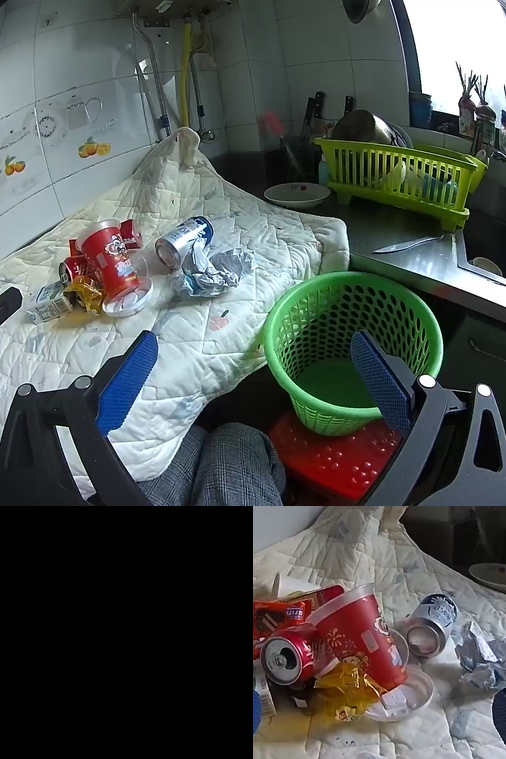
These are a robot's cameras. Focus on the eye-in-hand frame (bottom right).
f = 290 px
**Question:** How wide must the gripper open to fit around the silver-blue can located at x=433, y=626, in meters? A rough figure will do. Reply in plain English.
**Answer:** For the silver-blue can located at x=433, y=626, the width is 0.06m.

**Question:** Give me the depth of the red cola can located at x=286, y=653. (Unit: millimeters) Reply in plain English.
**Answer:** From the lens, the red cola can located at x=286, y=653 is about 299mm away.

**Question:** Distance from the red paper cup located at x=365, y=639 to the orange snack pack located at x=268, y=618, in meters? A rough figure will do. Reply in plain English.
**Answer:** Going straight from the orange snack pack located at x=268, y=618 to the red paper cup located at x=365, y=639 covers 0.19m.

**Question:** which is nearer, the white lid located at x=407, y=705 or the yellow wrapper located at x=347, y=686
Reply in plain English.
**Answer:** Checking the white lid located at x=407, y=705 against the yellow wrapper located at x=347, y=686, the one with less depth is the yellow wrapper.

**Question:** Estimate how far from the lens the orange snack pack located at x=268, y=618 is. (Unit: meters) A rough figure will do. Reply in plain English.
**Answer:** The depth of the orange snack pack located at x=268, y=618 is 0.41m.

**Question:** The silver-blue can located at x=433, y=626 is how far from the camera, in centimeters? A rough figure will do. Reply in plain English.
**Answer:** From the lens, the silver-blue can located at x=433, y=626 is about 38cm away.

